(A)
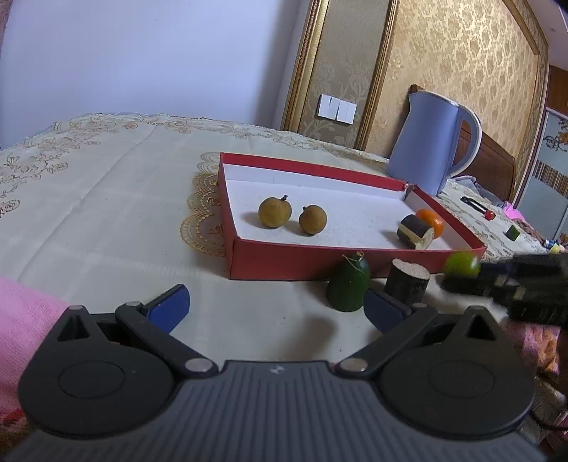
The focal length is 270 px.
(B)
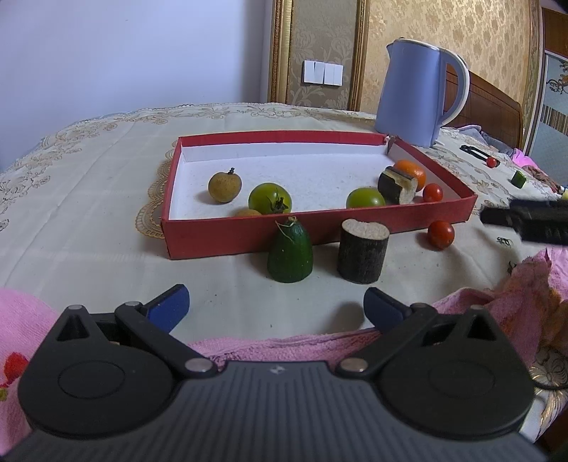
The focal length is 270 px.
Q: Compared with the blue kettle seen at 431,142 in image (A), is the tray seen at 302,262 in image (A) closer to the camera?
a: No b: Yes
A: b
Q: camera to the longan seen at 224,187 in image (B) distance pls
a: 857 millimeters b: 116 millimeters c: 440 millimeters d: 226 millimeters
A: d
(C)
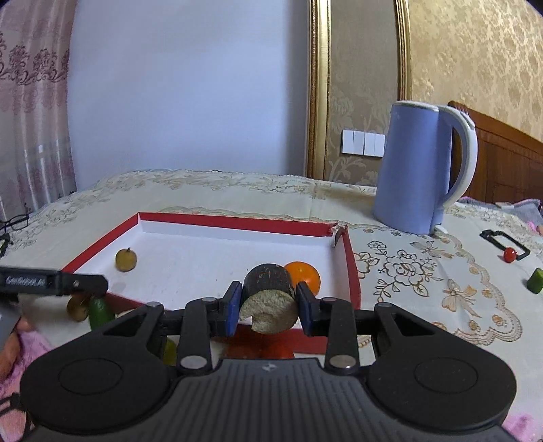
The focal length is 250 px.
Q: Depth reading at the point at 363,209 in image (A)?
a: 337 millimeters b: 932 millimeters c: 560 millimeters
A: a
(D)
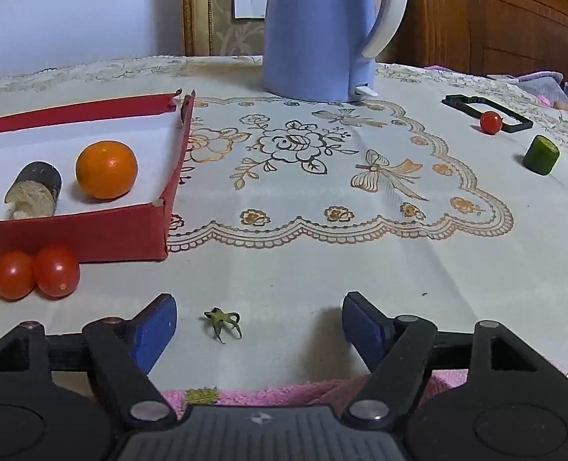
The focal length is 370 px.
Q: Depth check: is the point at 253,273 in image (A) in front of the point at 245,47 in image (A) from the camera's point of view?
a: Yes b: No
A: a
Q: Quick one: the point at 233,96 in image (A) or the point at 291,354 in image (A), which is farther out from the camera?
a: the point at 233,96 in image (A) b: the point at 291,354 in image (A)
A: a
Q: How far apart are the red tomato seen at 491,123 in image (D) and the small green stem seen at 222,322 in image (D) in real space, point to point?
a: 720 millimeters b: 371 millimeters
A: b
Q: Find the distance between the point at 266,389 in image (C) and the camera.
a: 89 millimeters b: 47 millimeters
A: b
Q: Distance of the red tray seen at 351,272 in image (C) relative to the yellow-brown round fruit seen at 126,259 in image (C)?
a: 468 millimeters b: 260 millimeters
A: b
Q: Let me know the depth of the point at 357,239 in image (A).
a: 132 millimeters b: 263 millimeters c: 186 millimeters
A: b
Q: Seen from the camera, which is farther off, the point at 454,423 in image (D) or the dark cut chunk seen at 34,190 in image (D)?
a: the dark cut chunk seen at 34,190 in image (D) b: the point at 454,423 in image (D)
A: a
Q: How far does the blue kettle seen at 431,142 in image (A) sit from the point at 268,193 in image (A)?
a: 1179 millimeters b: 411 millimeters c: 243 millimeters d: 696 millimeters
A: b
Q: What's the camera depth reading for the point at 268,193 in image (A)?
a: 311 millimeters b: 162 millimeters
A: a
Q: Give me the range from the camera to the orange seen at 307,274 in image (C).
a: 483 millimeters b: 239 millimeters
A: b
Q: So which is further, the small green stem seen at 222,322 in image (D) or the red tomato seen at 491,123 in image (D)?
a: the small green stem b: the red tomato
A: b
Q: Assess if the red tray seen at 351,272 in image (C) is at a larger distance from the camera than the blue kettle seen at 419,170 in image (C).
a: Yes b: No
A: b
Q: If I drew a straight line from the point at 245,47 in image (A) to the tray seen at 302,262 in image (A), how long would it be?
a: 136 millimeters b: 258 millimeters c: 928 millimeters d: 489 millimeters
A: c
